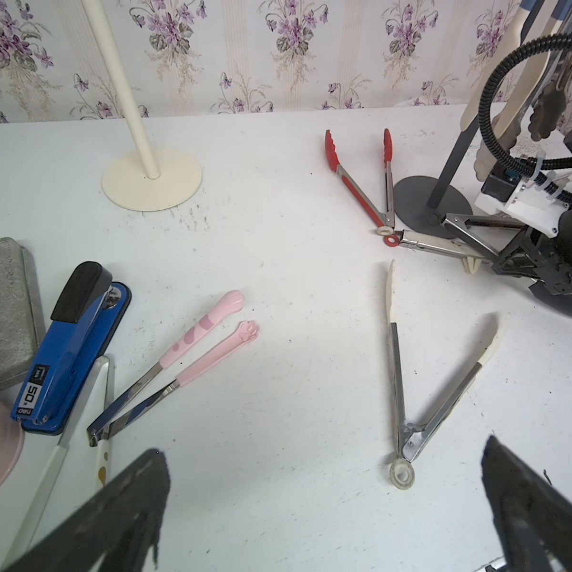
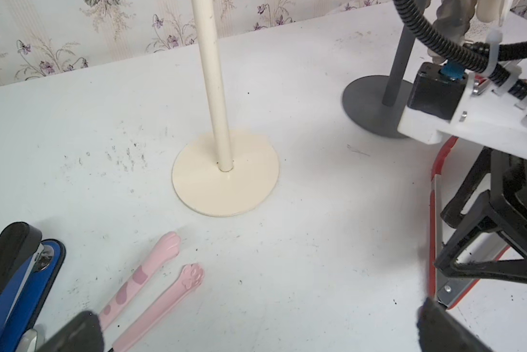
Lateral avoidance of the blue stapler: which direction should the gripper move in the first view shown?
right
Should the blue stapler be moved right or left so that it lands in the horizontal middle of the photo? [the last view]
right
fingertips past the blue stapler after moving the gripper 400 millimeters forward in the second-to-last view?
yes
